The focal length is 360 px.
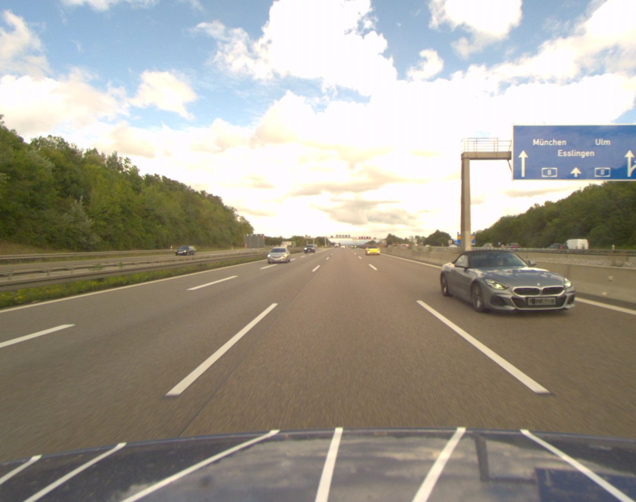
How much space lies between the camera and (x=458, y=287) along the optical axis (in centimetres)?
976

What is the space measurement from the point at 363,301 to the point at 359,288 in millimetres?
2843

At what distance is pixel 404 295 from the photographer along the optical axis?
11214 millimetres

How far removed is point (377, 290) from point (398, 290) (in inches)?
28.8

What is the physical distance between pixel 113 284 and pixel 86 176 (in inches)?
2010

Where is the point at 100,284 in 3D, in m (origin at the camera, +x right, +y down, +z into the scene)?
(-8.87, 1.37, 15.52)

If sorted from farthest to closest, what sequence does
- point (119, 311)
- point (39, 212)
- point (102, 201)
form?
1. point (102, 201)
2. point (39, 212)
3. point (119, 311)

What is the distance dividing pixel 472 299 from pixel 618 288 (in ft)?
11.1

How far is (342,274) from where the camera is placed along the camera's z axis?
64.8ft

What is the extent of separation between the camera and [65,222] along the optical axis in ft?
133

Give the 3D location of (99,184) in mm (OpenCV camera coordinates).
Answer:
(-28940, -8910, 50105)

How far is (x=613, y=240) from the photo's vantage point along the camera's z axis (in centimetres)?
6542

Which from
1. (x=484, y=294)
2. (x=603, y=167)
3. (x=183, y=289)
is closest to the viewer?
(x=484, y=294)

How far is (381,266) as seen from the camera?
24568 mm

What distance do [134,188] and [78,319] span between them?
65605mm

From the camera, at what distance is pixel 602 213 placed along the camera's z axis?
2854 inches

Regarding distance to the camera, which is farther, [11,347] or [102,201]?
[102,201]

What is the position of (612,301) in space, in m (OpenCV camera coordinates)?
(7.13, 1.22, 8.32)

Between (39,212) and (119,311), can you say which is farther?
(39,212)

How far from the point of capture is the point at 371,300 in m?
10.5

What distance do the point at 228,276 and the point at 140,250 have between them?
117ft

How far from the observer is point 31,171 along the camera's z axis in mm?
39435
